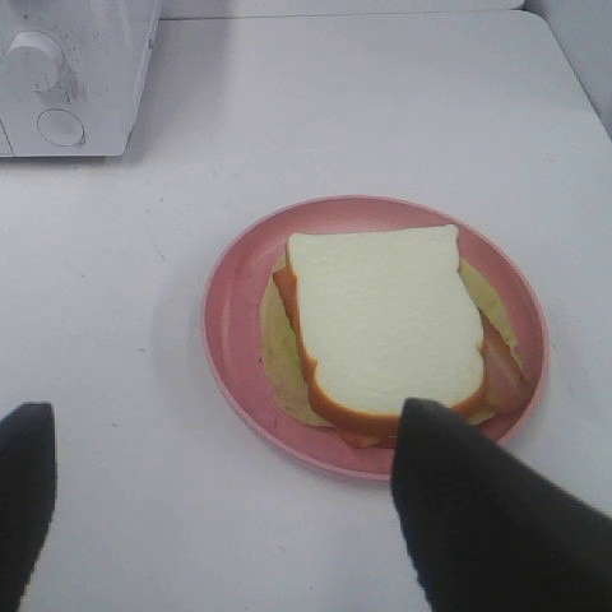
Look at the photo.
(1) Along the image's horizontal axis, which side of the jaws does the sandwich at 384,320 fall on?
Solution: right
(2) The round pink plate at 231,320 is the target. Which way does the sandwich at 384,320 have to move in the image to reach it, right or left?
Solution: left
